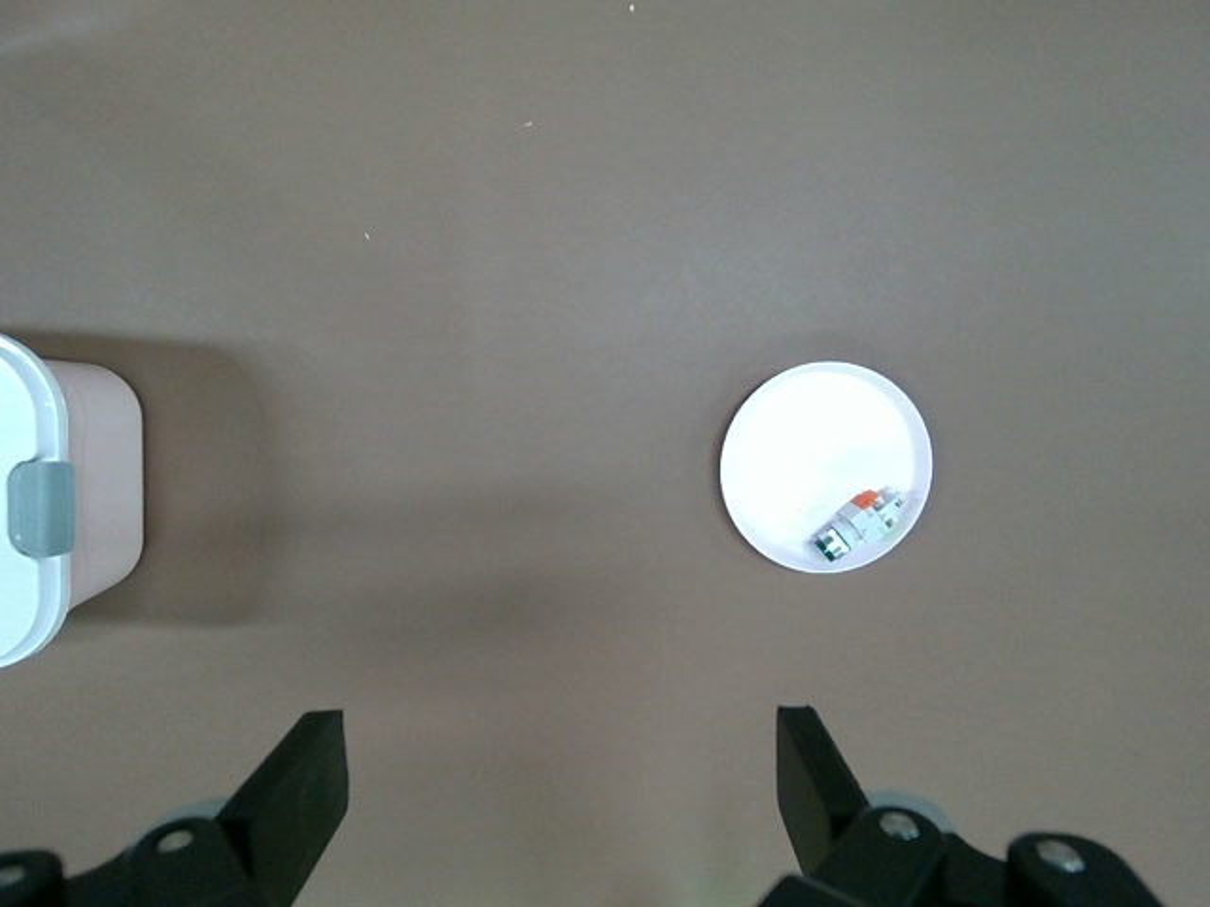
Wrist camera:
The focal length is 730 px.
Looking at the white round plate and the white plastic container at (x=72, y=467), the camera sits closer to the white plastic container.
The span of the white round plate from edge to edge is 18.3 cm.
